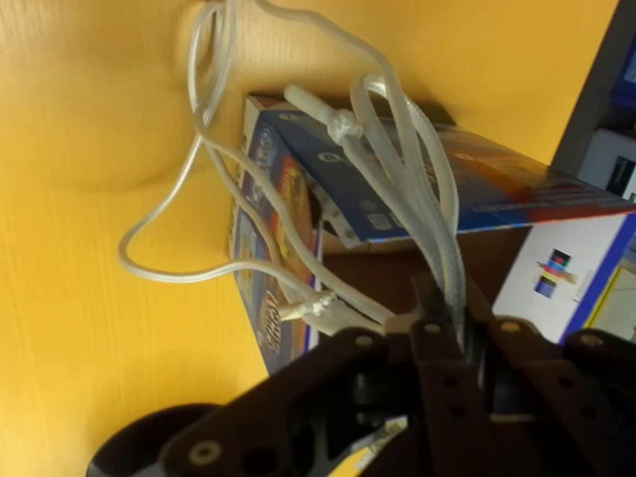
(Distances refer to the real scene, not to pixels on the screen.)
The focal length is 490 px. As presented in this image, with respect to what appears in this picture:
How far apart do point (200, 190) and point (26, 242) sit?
14.3 centimetres

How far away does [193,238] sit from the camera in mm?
470

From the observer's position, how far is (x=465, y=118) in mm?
509

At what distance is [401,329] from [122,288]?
0.389 m

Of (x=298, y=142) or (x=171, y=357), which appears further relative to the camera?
(x=171, y=357)

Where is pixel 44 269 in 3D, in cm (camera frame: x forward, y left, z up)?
(43.5, 23.2, -2.7)

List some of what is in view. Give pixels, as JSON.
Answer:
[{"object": "white ropes", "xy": [426, 215]}]

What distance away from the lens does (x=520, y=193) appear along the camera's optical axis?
1.021 ft

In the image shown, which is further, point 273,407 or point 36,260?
point 36,260

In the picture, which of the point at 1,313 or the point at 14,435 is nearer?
the point at 1,313

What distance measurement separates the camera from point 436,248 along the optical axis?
15.5cm

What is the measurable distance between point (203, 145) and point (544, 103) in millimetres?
378

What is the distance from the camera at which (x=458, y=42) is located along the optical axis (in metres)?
0.463

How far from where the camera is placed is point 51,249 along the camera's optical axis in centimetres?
42.8

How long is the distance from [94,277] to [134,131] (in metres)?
0.141

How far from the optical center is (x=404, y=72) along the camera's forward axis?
46.0 centimetres

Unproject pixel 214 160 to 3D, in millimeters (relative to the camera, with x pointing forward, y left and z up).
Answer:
(426, 88, 67)

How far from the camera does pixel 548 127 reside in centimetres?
55.7
